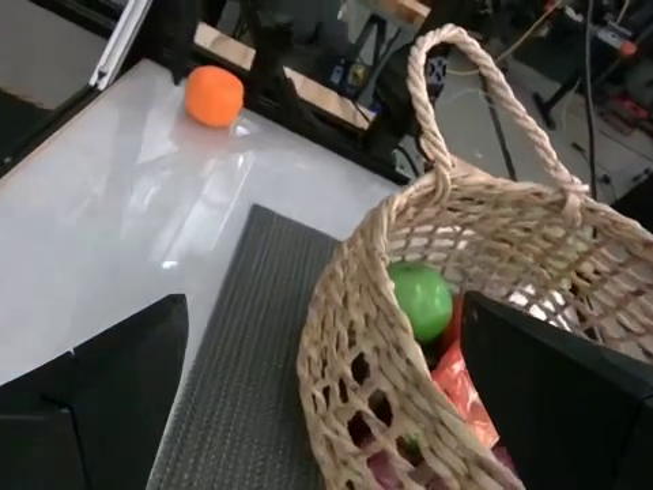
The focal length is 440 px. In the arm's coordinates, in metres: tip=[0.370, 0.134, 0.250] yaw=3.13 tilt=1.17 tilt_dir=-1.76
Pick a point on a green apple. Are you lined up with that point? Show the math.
Green apple: pixel (419, 298)
Spot straight below the gripper: below the image
Error right in the image ≈ 0.184 m
Error up in the image ≈ 0.180 m
Image right, in the arm's axes = (cos(yaw), sin(yaw)) = (cos(3.13), sin(3.13)) = (-1.000, 0.012)
Image up, in the arm's axes = (-sin(yaw), cos(yaw)) = (-0.012, -1.000)
Move = error right × image right + error up × image up = 0.184 × (-1.000, 0.012) + 0.180 × (-0.012, -1.000) = (-0.186, -0.178) m
Target = tip + move = (0.370, 0.134) + (-0.186, -0.178) = (0.184, -0.044) m
Length of the move = √((-0.186)² + (-0.178)²) = 0.257 m
Lined up (within 0.02 m)? 0.257 ≥ 0.02, so no
